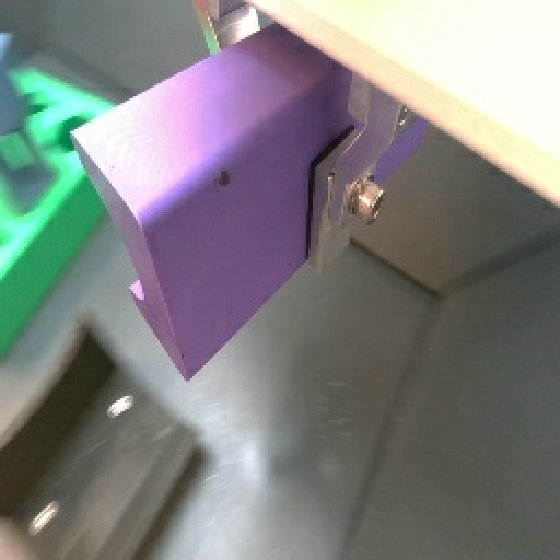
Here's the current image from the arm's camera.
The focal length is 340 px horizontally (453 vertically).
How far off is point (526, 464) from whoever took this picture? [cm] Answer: 19.8 centimeters
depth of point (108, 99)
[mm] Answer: 475 millimeters
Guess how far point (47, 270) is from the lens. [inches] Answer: 13.3 inches
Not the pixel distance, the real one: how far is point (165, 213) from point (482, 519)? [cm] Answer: 22.1 centimeters
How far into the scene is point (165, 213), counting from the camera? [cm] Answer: 7.9 centimeters
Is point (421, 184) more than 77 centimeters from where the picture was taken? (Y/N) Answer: N
